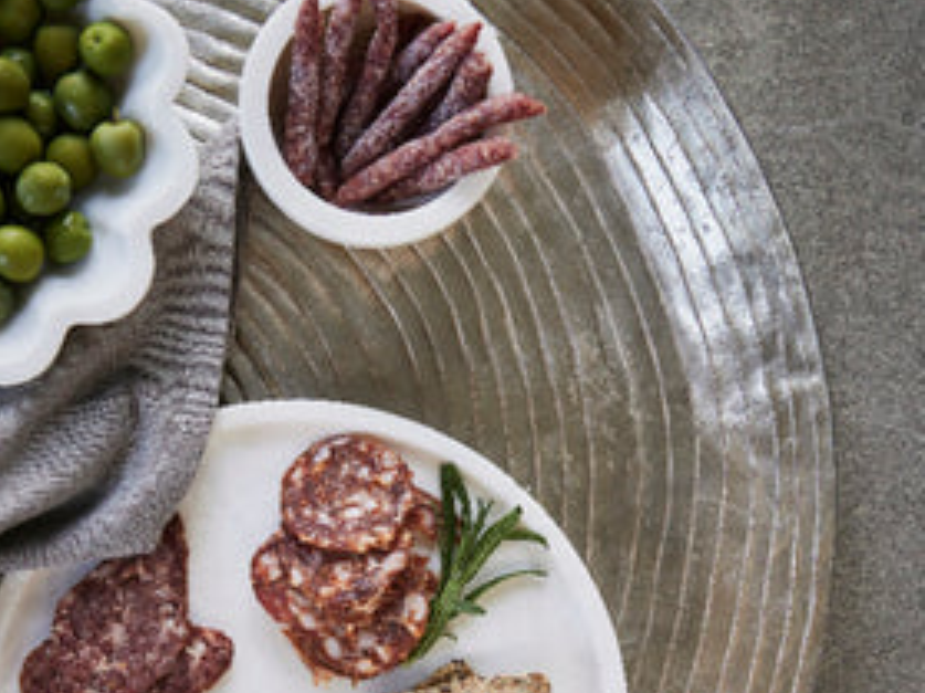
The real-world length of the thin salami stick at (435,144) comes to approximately 3.1 inches.
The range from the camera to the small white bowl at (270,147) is 32.8 inches.
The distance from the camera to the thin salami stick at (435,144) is 32.6 inches.
